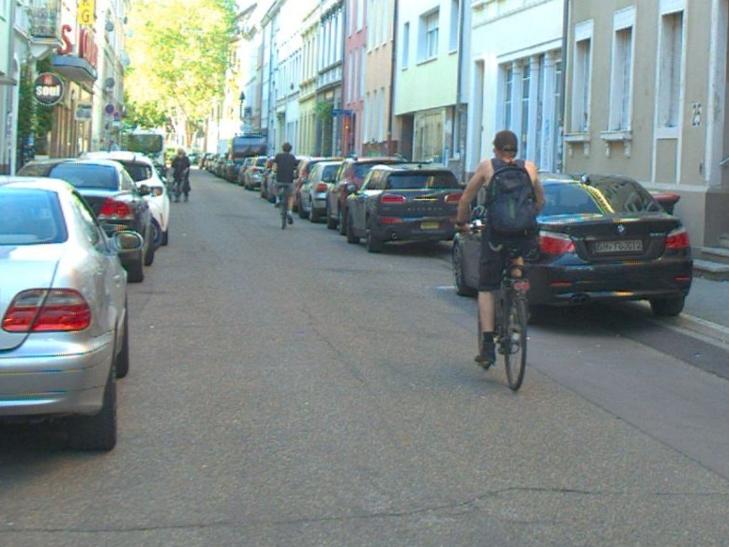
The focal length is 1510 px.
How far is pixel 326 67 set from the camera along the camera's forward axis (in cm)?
7342

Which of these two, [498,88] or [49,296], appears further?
[498,88]

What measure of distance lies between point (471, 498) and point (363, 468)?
34.3 inches

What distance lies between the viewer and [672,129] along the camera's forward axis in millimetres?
22695

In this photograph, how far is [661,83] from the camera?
2327cm

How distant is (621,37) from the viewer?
2570 cm

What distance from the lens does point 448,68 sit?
133 ft

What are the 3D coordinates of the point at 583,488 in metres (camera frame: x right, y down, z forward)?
(1.07, 1.00, 7.47)

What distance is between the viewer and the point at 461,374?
1155 centimetres

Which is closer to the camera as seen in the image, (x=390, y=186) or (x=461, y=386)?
(x=461, y=386)

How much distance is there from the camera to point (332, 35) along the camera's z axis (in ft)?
234

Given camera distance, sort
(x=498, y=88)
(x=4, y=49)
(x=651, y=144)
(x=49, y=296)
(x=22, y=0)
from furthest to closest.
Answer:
1. (x=22, y=0)
2. (x=4, y=49)
3. (x=498, y=88)
4. (x=651, y=144)
5. (x=49, y=296)

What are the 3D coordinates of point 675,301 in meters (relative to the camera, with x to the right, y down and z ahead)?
(3.25, 0.28, 15.76)

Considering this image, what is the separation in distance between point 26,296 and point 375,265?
15.7 meters

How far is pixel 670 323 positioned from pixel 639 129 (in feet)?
31.3

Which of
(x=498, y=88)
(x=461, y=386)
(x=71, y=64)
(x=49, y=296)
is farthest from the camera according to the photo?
(x=71, y=64)

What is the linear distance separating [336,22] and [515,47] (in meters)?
37.6

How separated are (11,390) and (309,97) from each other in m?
73.0

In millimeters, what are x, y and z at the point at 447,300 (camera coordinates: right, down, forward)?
(969, 304, 17742)

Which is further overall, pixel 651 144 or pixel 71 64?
pixel 71 64

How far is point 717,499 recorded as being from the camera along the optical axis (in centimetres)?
749

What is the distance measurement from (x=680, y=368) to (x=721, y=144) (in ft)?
29.0

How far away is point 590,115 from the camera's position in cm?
2728
